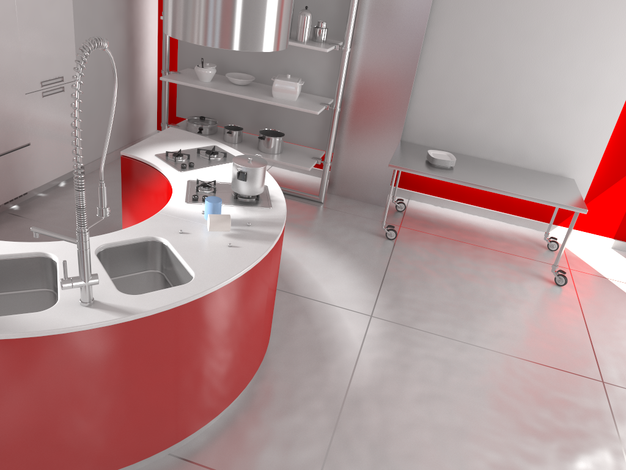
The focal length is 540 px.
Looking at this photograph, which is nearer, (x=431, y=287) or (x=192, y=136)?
(x=192, y=136)

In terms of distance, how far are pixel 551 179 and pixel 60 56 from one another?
4161 millimetres

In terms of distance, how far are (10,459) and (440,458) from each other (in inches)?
75.2

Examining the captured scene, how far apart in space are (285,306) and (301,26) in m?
2.27

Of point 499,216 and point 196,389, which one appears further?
point 499,216

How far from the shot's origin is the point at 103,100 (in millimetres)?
4972

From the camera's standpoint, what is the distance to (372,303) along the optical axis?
3814 millimetres

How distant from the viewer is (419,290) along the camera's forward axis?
4051 mm

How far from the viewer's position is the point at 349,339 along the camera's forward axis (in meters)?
3.42

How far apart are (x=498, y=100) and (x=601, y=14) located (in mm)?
958

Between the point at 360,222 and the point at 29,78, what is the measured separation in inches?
114

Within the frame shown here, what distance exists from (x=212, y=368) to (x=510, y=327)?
2300 millimetres

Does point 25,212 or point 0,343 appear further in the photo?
point 25,212

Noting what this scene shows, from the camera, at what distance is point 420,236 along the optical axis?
485 centimetres

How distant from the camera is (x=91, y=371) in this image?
6.48 feet

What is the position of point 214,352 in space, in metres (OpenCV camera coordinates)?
(-0.43, 0.52, 2.37)

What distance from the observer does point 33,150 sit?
4279 millimetres

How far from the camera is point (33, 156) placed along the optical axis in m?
4.30

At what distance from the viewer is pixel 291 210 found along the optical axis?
16.2 ft

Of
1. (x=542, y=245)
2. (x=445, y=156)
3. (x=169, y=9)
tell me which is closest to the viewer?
(x=169, y=9)

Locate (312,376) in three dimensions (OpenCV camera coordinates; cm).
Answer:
(-1, 80, 308)

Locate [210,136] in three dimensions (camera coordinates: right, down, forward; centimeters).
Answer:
(-97, -94, 516)

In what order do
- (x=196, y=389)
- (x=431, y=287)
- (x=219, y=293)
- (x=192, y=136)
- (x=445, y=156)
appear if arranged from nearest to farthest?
(x=219, y=293) → (x=196, y=389) → (x=192, y=136) → (x=431, y=287) → (x=445, y=156)
